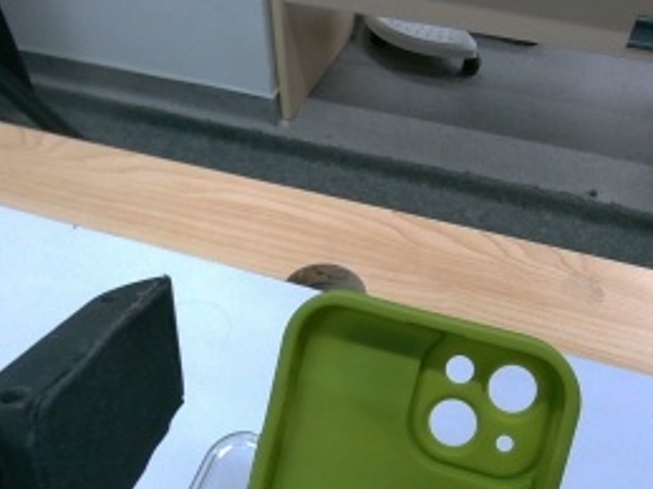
Operator: So how far is the point at (455, 233) from the point at (417, 13)? Use mm. Roughly is fine. Spell it out.
Robot: One thousand thirty-two millimetres.
Operator: Going by depth from the camera, is the point at (457, 475) the nearer one relative to the point at (182, 102)? (yes/no)
Robot: Yes.
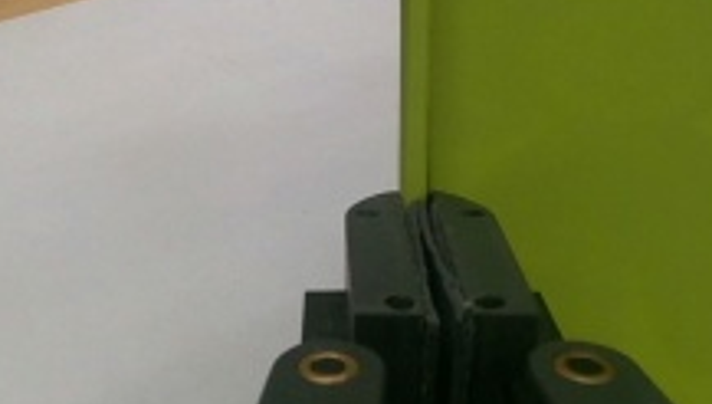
Operator: So how far is the point at (96, 185) from the point at (83, 126)? Use mm. Roughly is fine. Spell it out.
Robot: Forty-two millimetres.
Operator: Going by depth from the camera, is the point at (310, 119) the nearer one relative to the point at (333, 4)? (yes/no)
Robot: Yes.
